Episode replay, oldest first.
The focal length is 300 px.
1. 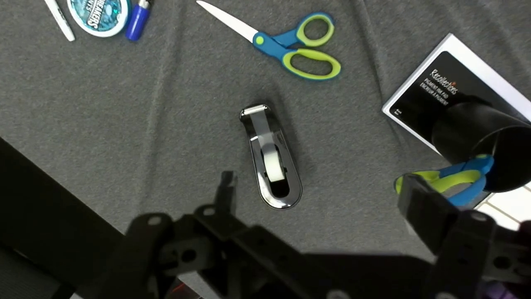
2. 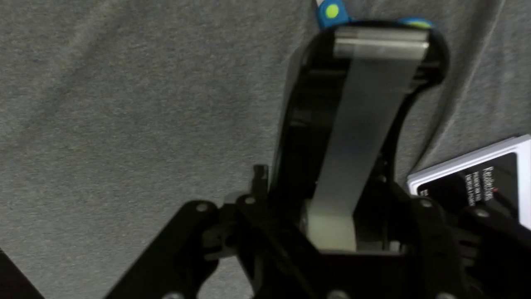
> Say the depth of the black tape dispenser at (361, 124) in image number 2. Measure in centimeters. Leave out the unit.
9.9
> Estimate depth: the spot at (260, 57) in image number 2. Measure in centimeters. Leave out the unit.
26.3
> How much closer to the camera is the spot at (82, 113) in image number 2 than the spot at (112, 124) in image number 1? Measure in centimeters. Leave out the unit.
18.4
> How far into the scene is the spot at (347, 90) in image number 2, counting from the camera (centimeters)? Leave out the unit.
9.0
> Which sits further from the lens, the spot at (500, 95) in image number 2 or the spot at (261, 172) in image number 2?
spot at (500, 95) in image number 2
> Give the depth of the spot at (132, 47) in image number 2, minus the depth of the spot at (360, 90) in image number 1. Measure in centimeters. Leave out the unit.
-16.9
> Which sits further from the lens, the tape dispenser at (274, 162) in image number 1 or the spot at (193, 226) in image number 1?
tape dispenser at (274, 162) in image number 1
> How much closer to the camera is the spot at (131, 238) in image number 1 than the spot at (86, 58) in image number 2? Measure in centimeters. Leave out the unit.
16.5
